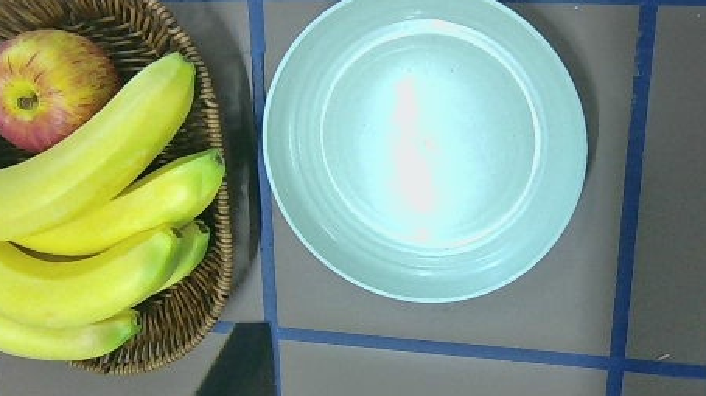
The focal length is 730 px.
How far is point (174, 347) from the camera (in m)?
0.488
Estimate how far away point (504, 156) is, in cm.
44.6
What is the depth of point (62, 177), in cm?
40.7
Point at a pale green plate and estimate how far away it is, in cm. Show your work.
Location: (426, 142)
Edges: (267, 103), (584, 182)
Size in the image = sqrt((584 - 267)^2 + (182 - 103)^2) = 327 px
Real size ≈ 19.7 cm
Distance from the camera = focal length * real size / size in the image = 730 * 19.7 / 327 = 44.0 cm
